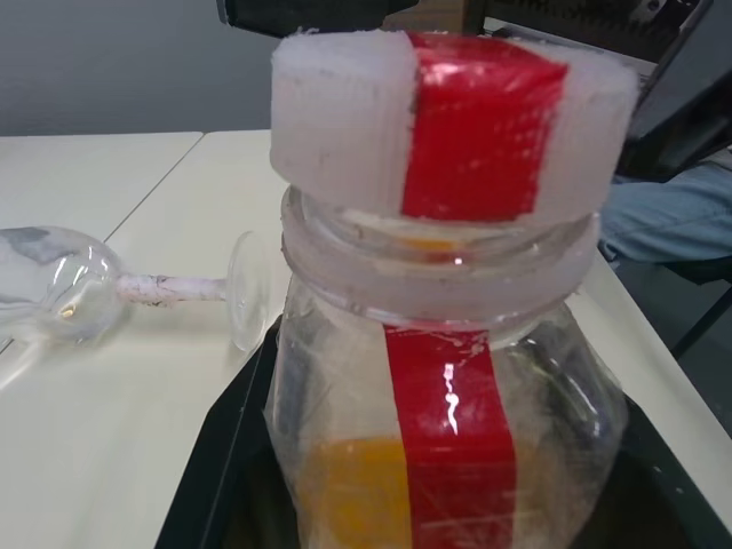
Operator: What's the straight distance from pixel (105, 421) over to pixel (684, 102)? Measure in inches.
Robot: Approximately 10.3 inches.
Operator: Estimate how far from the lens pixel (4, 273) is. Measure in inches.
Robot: Approximately 9.7 inches.
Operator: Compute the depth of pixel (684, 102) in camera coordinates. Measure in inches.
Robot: Approximately 2.7 inches.
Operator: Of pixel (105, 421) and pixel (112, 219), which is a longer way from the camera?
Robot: Pixel (112, 219).
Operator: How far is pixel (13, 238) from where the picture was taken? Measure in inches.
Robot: Approximately 10.0 inches.
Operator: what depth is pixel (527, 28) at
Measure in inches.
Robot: Approximately 4.5 inches.
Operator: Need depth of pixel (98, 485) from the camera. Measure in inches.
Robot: Approximately 7.8 inches.
